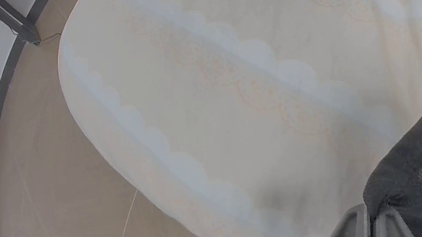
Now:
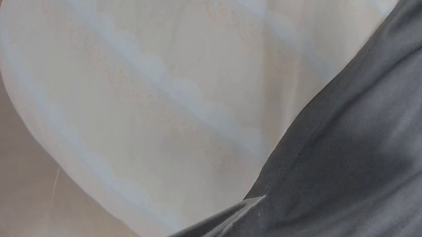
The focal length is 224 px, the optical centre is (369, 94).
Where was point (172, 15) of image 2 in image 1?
[272, 3]
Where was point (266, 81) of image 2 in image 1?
[386, 53]
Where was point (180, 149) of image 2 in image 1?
[295, 136]
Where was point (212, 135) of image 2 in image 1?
[334, 116]
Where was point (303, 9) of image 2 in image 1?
out of view
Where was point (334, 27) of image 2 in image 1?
out of view
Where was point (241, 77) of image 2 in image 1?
[358, 51]
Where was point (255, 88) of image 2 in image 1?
[376, 61]
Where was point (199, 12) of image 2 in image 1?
out of view
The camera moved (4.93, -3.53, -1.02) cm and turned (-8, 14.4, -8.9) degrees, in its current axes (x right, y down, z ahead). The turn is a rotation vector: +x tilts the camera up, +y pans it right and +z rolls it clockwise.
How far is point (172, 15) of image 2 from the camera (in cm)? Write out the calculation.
In image 1: (272, 3)
Lens distortion: too large to triangulate
Depth by eye ~ 11.6 cm
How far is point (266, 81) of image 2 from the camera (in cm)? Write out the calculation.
In image 1: (386, 53)
Lens distortion: too large to triangulate
Depth by eye ~ 13.9 cm
